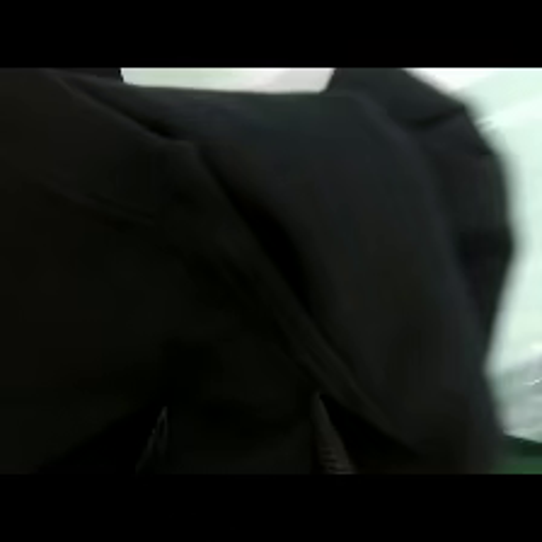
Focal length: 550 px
### Let me know the depth of the point at <330, 422>.
(A) 319 mm
(B) 169 mm
B

### depth of the point at <528, 359>
(A) 257 mm
(B) 129 mm
A

### Between the point at <528, 359> and the point at <330, 422>, how far is it?
(A) 67 mm
(B) 138 mm
B

### i need the depth for the point at <533, 342>
(A) 819 mm
(B) 458 mm
(C) 256 mm
C

